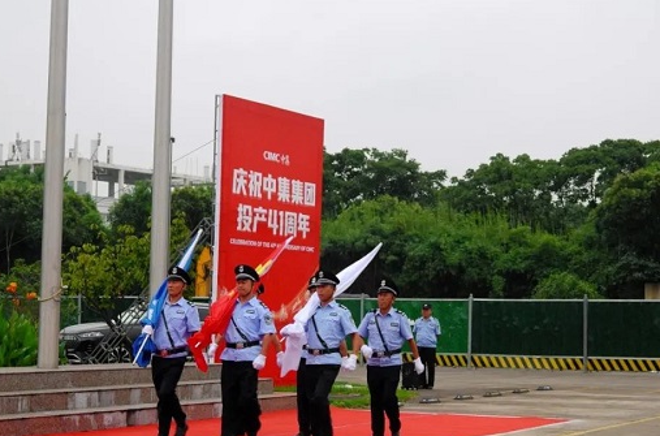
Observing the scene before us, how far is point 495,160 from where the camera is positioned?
2804 inches

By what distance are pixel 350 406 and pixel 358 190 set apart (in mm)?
56415

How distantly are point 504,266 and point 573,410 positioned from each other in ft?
120

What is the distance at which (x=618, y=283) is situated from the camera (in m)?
51.9

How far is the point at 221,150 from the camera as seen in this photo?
67.4 feet

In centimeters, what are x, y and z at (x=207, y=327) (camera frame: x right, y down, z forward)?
(-136, 121, 1346)

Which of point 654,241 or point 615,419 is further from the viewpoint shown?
point 654,241

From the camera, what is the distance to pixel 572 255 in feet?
181

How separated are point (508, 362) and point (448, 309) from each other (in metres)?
2.53

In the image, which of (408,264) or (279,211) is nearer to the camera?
(279,211)

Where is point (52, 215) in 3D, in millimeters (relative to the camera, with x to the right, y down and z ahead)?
(-3752, -35, 16444)

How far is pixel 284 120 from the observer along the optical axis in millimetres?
22187

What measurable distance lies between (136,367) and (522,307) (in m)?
19.9

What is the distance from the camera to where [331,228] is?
6206 cm

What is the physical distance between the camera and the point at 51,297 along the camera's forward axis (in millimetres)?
16401

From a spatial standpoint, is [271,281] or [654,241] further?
[654,241]

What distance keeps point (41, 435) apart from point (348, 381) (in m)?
12.9

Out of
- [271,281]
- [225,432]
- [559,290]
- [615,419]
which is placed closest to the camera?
[225,432]

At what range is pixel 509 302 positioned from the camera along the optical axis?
36.0m

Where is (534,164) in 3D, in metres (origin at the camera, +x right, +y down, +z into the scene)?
(11.83, -3.09, 70.56)

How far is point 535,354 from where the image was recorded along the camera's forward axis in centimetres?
3553

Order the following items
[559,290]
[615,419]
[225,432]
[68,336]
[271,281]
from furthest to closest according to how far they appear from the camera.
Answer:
1. [559,290]
2. [68,336]
3. [271,281]
4. [615,419]
5. [225,432]

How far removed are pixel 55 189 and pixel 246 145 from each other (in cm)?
523
